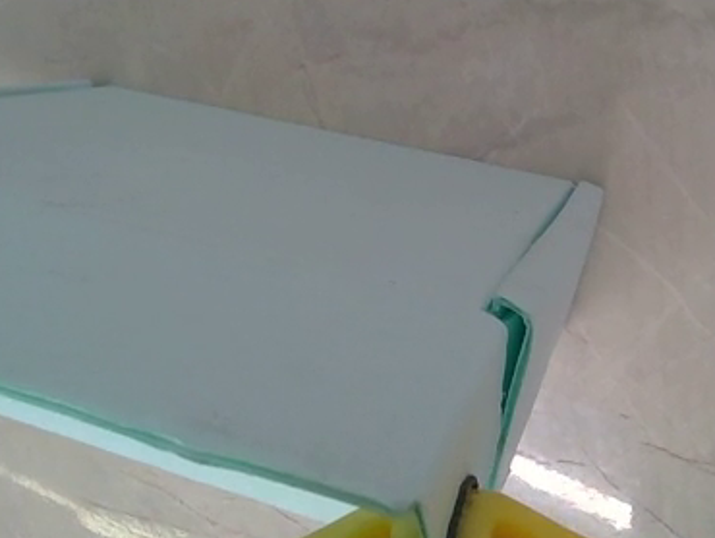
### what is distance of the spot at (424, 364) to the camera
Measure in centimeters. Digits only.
9.6

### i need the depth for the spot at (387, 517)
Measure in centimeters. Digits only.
7.6

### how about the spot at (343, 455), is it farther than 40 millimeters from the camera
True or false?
true

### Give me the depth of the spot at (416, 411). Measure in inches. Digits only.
3.4

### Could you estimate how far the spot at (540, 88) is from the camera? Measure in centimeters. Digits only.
18.7

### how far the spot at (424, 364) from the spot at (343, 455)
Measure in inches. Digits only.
0.8

